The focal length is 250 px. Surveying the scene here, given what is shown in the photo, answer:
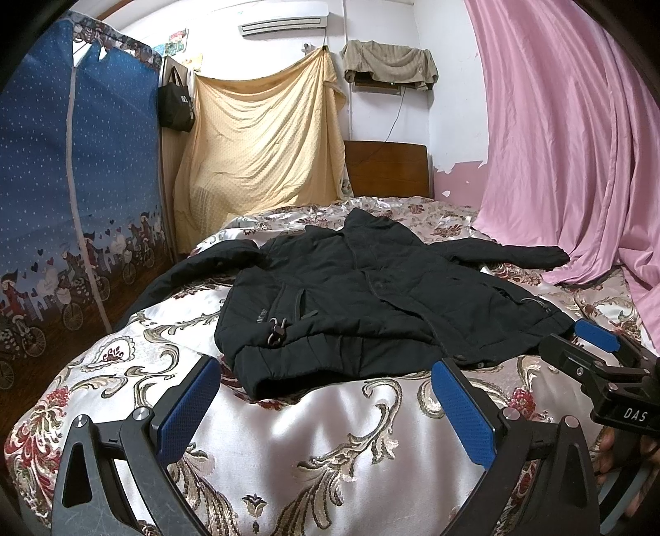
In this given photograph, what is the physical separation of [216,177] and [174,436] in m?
1.63

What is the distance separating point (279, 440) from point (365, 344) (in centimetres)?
12.8

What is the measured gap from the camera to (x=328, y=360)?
206 millimetres

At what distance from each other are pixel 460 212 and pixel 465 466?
1.40 meters

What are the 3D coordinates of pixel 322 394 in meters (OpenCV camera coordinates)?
(-0.003, 0.082, 0.181)

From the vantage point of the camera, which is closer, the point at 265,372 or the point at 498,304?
the point at 265,372

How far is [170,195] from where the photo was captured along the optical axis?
4.355 feet

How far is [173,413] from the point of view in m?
0.07

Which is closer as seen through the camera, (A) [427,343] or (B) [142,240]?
(A) [427,343]

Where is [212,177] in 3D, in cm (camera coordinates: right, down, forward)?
(-70.8, -67.5, 137.0)

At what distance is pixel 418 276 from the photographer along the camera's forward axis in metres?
0.49

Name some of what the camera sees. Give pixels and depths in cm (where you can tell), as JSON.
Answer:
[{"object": "blue wardrobe cover", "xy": [83, 186]}, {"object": "floral bedspread", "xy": [289, 454], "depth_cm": 12.8}]

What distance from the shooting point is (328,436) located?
5.57 inches

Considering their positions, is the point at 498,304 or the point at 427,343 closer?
the point at 427,343

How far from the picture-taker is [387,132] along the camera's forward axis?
1814mm

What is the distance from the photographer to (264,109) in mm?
1521

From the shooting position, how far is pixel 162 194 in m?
1.25

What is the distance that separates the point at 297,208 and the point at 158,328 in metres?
1.24
